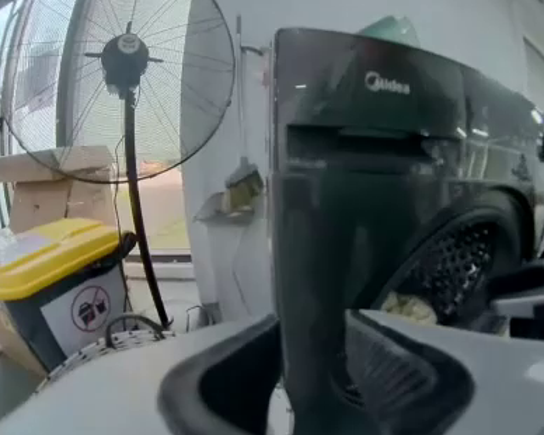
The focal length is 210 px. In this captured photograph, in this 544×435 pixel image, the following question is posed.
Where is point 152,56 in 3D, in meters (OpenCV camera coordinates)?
(-0.416, -0.519, 0.563)

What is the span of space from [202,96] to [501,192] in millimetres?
983

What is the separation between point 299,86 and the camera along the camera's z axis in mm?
160

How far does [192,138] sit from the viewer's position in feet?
2.779

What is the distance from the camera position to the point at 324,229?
190 millimetres

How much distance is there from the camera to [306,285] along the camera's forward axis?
20.9 cm

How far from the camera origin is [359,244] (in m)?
0.195

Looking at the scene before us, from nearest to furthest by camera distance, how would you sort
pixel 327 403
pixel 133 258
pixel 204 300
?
pixel 327 403 → pixel 204 300 → pixel 133 258

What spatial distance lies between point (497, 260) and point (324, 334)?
39.0 centimetres

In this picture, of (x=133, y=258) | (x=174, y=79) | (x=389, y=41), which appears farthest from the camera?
(x=133, y=258)

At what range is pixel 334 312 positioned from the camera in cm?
22.0

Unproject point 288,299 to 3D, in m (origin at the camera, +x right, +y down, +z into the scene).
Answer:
(0.015, 0.087, 0.215)

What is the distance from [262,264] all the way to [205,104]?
27.08 inches

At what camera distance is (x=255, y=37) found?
2.450ft

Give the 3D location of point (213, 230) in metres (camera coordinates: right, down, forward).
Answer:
(-0.212, 0.049, 0.769)

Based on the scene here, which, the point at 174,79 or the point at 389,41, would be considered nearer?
the point at 389,41

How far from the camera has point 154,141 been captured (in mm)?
788

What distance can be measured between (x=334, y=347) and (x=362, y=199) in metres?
0.192

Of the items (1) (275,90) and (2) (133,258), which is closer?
(1) (275,90)

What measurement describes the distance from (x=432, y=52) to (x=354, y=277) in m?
0.256

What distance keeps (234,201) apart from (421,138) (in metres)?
0.613

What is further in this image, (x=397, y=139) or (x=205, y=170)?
(x=205, y=170)

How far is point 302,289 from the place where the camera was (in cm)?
21.0
